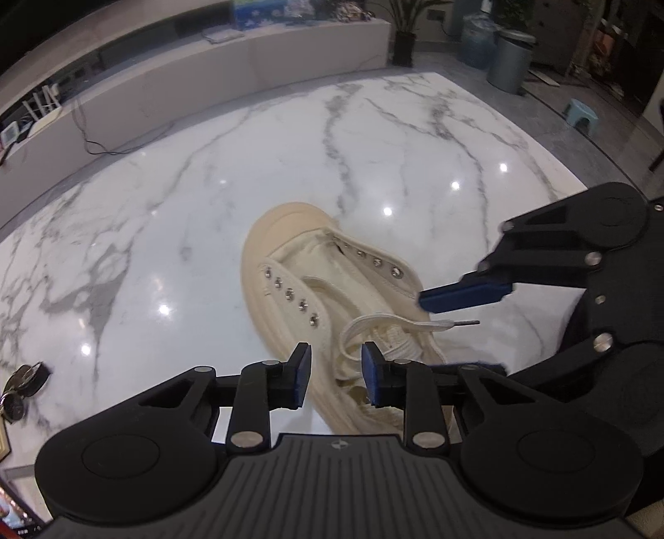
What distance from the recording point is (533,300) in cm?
30.1

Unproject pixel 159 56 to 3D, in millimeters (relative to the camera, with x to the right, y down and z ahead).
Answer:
(-866, -1065, 1027)

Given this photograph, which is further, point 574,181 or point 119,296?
point 574,181

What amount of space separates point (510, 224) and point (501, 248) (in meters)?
0.01

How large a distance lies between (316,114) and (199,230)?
0.29m

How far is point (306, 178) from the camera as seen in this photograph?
382mm

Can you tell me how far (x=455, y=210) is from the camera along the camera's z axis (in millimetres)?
365

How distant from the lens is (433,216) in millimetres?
356

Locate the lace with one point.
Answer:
(379,318)

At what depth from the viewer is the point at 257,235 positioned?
261 millimetres

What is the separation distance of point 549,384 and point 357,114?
0.50 metres

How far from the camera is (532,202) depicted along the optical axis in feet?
1.26

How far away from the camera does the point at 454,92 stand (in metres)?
0.56

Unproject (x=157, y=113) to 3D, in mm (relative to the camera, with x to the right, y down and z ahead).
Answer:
(-830, -746, 1106)

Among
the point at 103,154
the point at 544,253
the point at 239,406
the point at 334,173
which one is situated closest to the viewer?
the point at 239,406

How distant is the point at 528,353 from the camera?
0.886 ft

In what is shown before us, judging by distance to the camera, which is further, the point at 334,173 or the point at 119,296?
the point at 334,173

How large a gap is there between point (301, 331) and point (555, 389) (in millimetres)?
159
